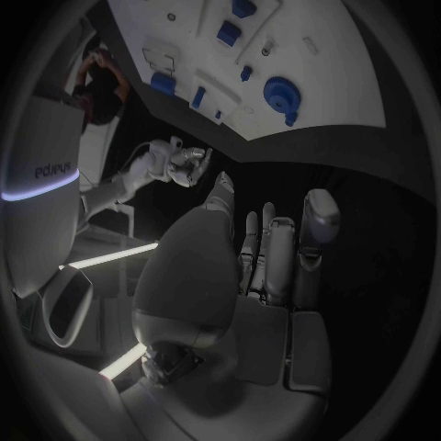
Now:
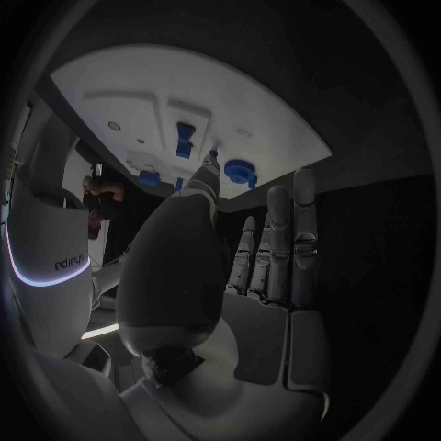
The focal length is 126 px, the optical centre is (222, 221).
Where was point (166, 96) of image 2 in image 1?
out of view
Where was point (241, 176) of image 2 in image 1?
[284, 99]
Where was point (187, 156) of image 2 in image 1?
[231, 42]
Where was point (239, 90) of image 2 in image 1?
out of view
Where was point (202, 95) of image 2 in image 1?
out of view
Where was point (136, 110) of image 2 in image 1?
out of view
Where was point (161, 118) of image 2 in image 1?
out of view
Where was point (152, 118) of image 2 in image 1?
out of view
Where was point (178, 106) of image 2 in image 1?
out of view
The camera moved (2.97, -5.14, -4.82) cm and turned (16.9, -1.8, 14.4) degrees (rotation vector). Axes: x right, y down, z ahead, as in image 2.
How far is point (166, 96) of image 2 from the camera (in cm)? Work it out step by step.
Match in image 1: out of view, so can't triangulate
Depth by eye ≈ 10.6 cm
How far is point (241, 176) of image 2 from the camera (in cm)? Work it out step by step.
Match in image 1: (284, 99)
Lens distortion: too large to triangulate
Depth by eye ≈ 22.8 cm
